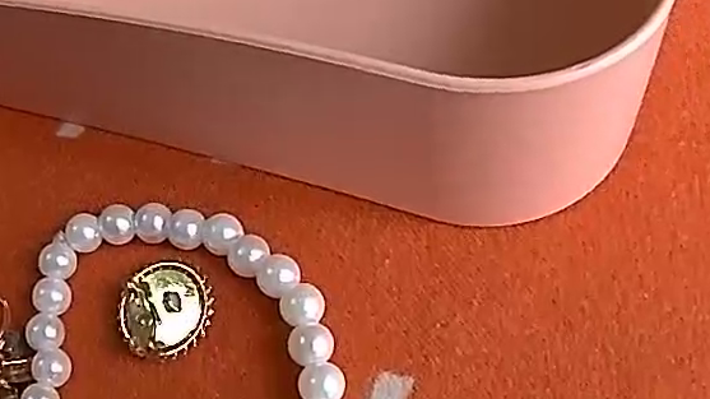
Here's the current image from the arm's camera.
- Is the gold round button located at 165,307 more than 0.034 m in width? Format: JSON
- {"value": false}
